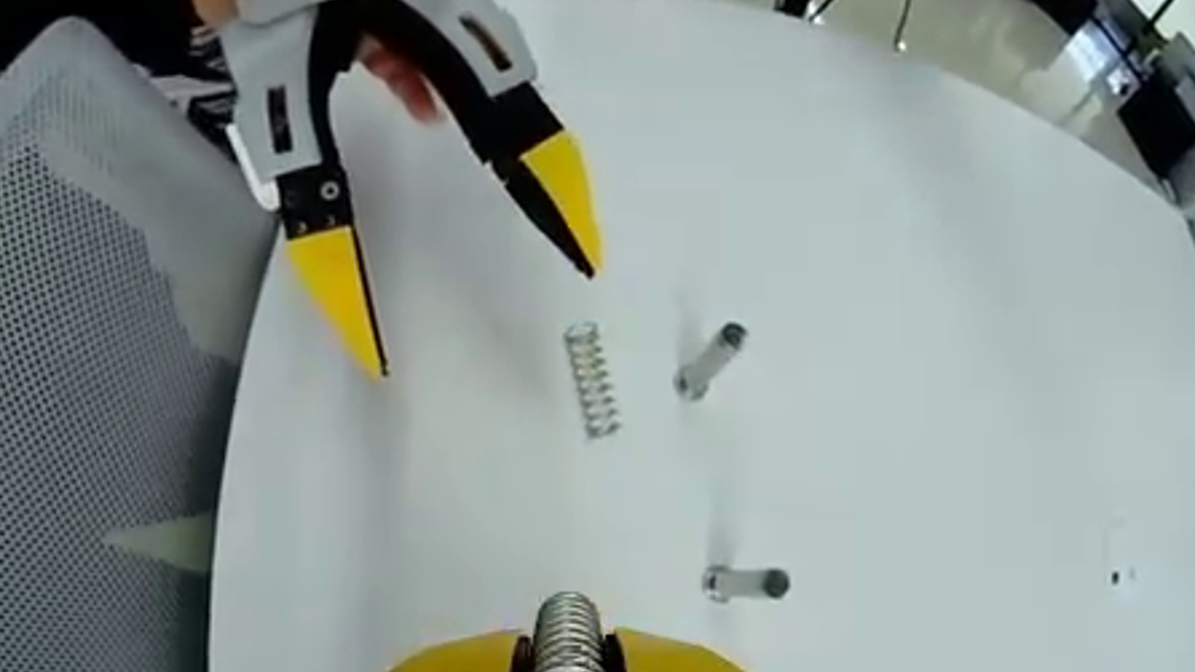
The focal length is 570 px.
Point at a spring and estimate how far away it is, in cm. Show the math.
Location: (598, 410)
Endpoints: (578, 324), (606, 436)
Size in pixels = √((606 − 578)² + (436 − 324)²) = 115 px
Actual size ≈ 5.6 cm
Distance = focal length × actual size ÷ size in pixels = 570 × 5.6 ÷ 115 = 27.8 cm
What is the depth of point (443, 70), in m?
0.174
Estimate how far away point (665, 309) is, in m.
0.279
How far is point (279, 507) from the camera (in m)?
0.234
